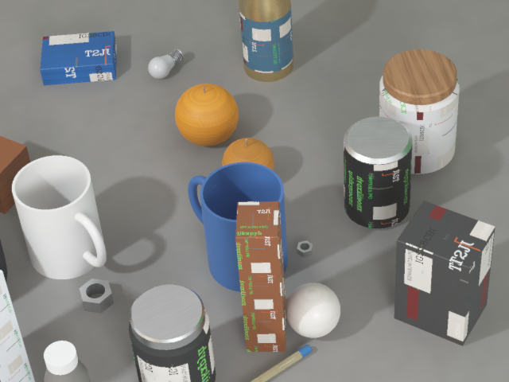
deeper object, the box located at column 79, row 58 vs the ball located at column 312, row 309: box
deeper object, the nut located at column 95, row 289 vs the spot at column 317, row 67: spot at column 317, row 67
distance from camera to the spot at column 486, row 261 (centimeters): 133
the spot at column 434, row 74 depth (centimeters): 147
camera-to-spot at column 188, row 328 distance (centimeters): 126
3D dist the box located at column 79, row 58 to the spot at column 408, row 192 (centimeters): 48
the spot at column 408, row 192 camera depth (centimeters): 146
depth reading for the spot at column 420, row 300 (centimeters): 135
